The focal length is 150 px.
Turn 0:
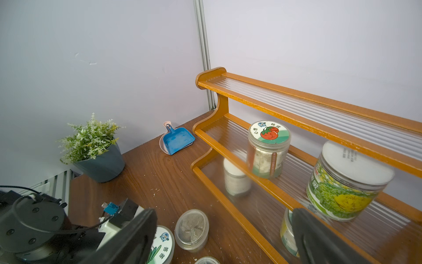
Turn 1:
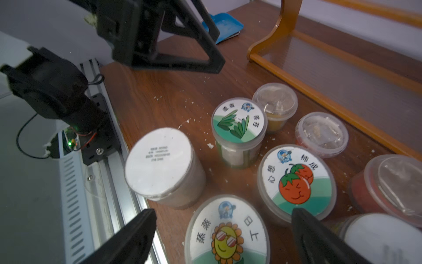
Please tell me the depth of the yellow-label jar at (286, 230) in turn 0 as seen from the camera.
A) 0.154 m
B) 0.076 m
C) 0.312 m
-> C
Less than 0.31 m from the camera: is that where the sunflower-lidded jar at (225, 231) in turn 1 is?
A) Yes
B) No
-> A
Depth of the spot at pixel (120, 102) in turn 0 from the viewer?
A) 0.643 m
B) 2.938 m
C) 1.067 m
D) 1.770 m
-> A
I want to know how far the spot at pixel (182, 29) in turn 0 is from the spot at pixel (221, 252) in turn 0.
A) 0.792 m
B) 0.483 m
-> A
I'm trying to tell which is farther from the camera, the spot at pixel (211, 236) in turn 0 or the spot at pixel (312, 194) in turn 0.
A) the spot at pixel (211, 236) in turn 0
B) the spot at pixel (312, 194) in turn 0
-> A
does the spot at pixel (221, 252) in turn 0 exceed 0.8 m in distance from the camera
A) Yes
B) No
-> B
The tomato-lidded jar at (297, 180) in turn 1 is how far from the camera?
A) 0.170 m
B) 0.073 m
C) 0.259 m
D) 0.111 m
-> A
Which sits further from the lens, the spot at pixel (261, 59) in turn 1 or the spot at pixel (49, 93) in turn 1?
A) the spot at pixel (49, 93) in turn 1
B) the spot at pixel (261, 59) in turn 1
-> B
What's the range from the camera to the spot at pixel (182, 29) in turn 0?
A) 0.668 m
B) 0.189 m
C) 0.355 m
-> A
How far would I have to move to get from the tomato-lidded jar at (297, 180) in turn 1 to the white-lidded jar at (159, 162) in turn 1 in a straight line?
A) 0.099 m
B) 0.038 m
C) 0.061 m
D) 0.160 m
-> D
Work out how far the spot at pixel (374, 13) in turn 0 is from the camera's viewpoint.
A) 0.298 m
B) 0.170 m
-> A
